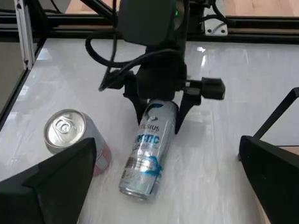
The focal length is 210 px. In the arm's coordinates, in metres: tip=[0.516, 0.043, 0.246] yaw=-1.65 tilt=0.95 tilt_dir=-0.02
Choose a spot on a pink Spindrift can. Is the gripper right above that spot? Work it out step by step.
Pink Spindrift can: at (69, 135)
Going straight down, the gripper lands at: (169, 218)
Error right in the image ≈ -0.117 m
Error up in the image ≈ 0.075 m
Image right, in the arm's axes = (cos(yaw), sin(yaw)) = (cos(-1.65), sin(-1.65)) = (-0.079, -0.997)
Image up, in the arm's axes = (-sin(yaw), cos(yaw)) = (0.997, -0.079)
Move = error right · image right + error up · image up = -0.117 · (-0.079, -0.997) + 0.075 · (0.997, -0.079) = (0.084, 0.111) m
New position = tip + move = (0.516, 0.043) + (0.084, 0.111) = (0.600, 0.154) m
Distance to move = √(0.084² + 0.111²) = 0.139 m
Lined up (within 0.02 m)? 0.139 ≥ 0.02, so no
